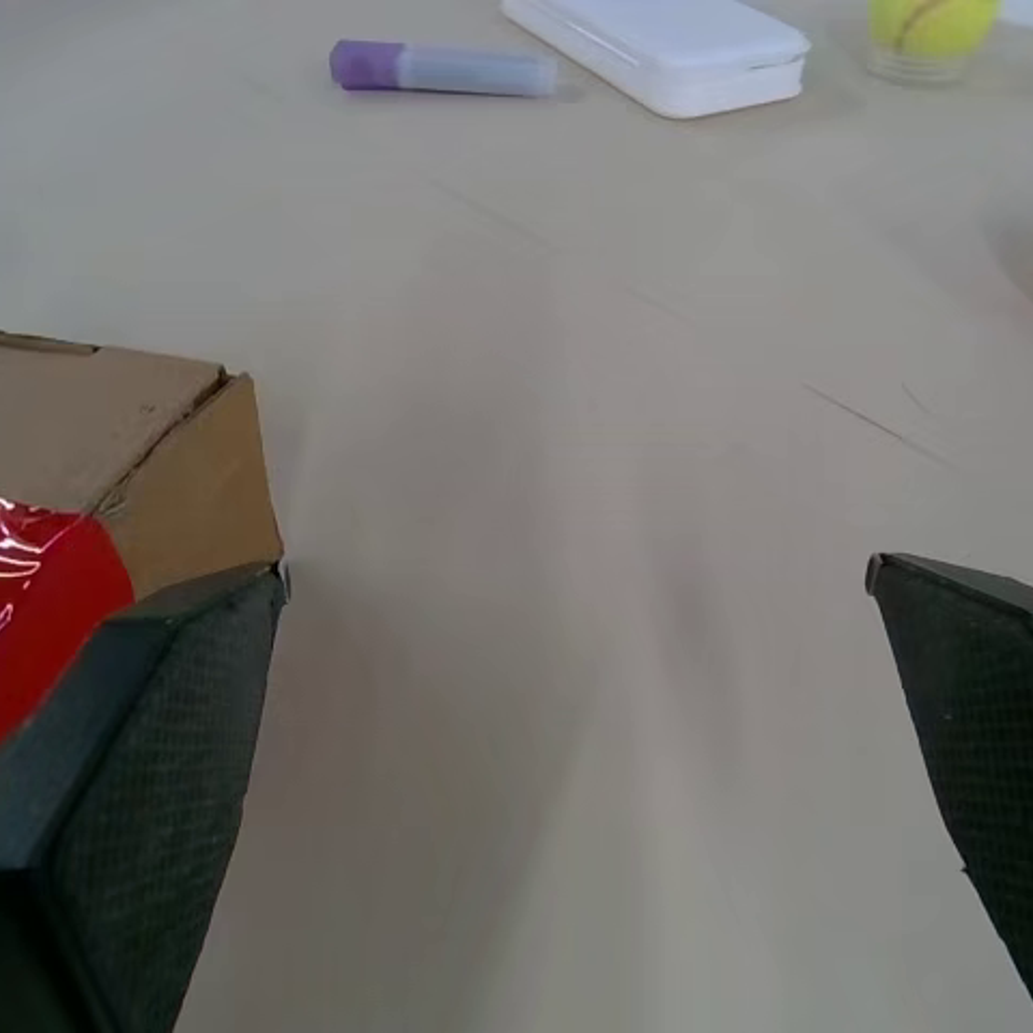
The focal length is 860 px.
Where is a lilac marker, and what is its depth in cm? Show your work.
Location: (364, 65)
Opposite edges: (330, 64), (553, 73)
Size in pixels = √((553 − 330)² + (73 − 64)²) = 223 px
Real size ≈ 10.8 cm
Depth = focal length × real size ÷ size in pixels = 860 × 10.8 ÷ 223 = 41.7 cm
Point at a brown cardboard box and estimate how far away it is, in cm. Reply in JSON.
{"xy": [134, 440], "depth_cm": 15.0}
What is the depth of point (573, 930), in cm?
14.3
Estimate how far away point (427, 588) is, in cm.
19.7
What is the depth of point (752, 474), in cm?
22.5
